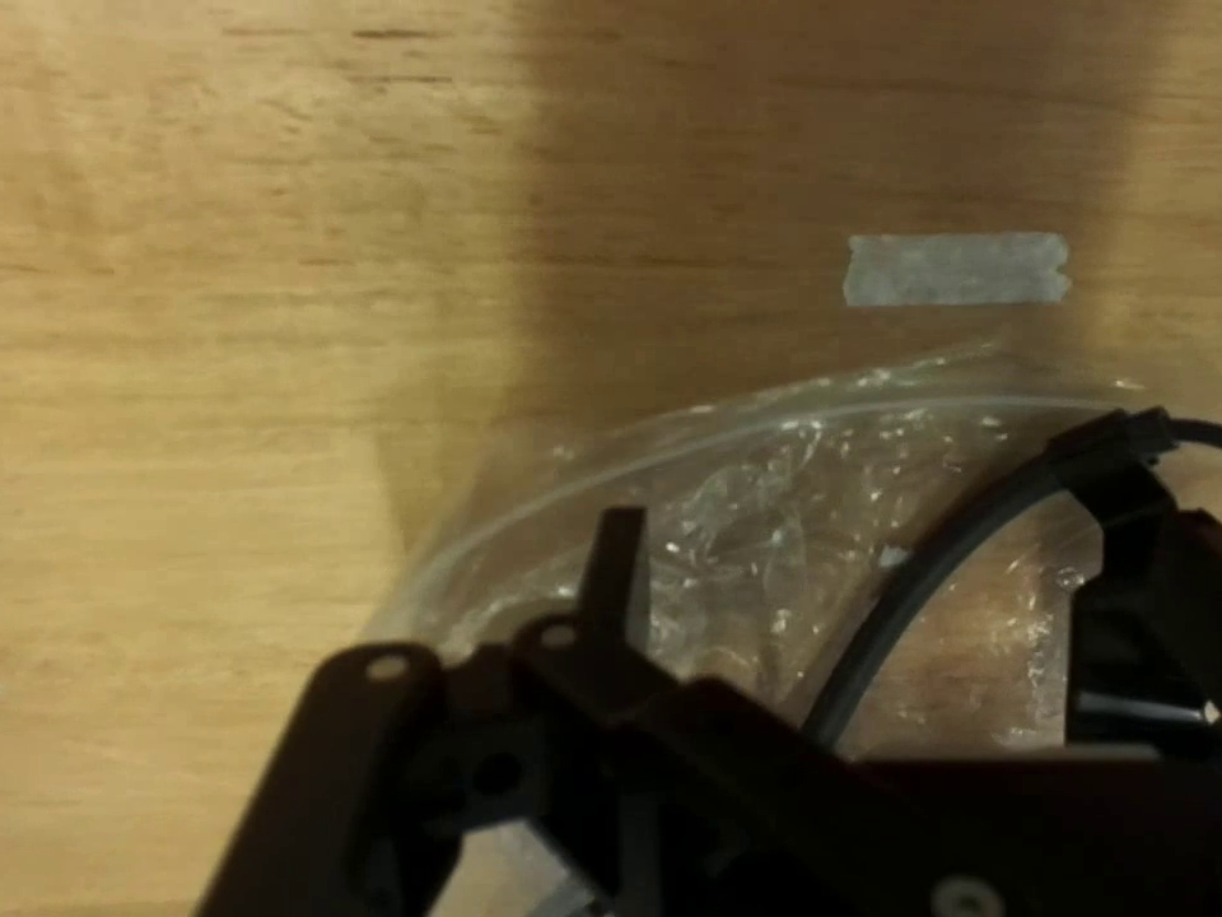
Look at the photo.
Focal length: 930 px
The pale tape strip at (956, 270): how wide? approx. 1.3 cm
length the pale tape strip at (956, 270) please approx. 4.0 cm
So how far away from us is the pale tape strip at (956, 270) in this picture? approx. 16.9 cm
